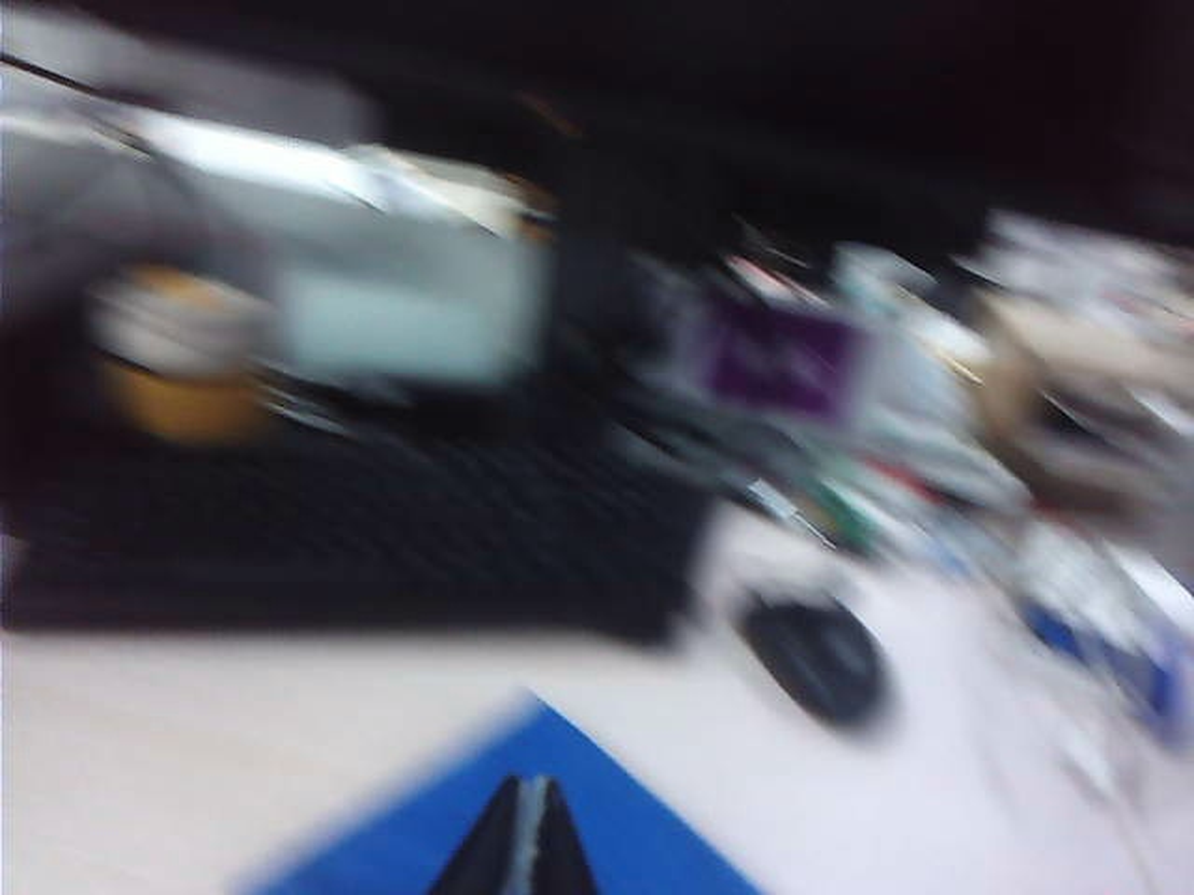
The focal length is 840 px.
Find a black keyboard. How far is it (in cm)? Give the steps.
Pixel: (301, 530)
Edges: (21, 526), (696, 538)
Size in the image = √((696 − 21)² + (538 − 526)²) = 675 px
True size ≈ 39.3 cm
Distance = focal length × true size ÷ size in the image = 840 × 39.3 ÷ 675 = 48.9 cm
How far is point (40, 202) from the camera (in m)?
0.679
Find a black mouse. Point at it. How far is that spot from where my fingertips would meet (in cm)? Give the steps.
Where the fingertips would meet: at (530, 788), depth ≈ 9.5 cm
Black mouse: at (818, 651), depth ≈ 45.7 cm
Ahead = object depth − fingertip depth = 45.7 − 9.5 = 36.2 cm
Right of the fingertips ≈ 12.0 cm
Down from the fingertips ≈ 7.1 cm
Distance = √(ahead² + right² + down²) = √(36.2² + 12.0² + 7.1²) = 38.8 cm
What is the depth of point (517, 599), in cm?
45.7
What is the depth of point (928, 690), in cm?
49.4
